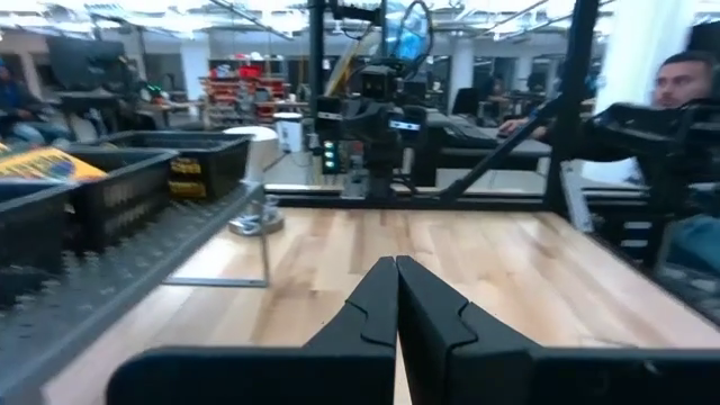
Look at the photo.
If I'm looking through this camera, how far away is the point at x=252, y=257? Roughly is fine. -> about 0.55 m
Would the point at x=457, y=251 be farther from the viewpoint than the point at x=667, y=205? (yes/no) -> no
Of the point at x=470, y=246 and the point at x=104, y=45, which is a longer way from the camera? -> the point at x=104, y=45
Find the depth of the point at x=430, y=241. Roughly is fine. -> about 0.61 m
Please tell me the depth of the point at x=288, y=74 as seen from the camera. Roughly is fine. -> about 3.83 m
